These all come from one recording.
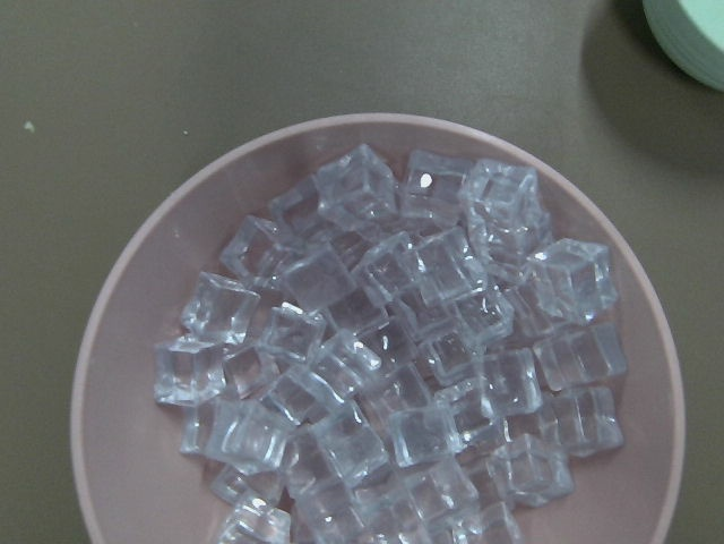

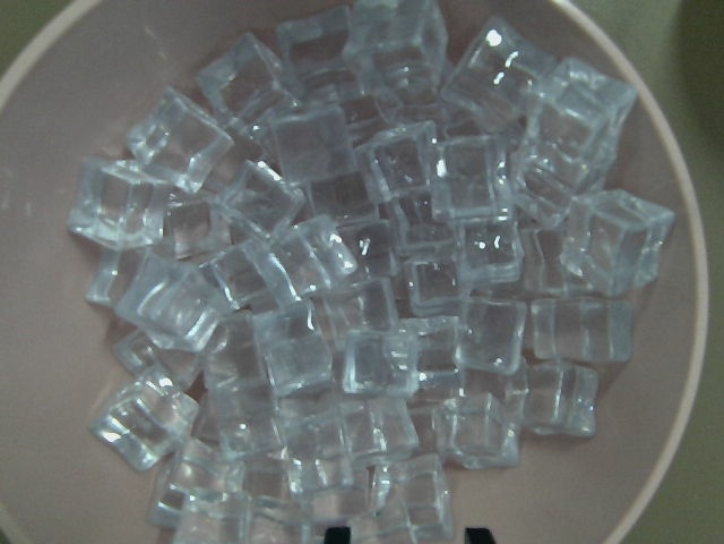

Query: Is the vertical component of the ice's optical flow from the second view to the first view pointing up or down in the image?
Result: Down.
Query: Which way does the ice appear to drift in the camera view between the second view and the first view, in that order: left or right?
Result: Left.
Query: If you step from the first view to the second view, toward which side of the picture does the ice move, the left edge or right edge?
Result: Right edge.
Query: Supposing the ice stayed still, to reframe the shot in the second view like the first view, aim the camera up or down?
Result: Up.
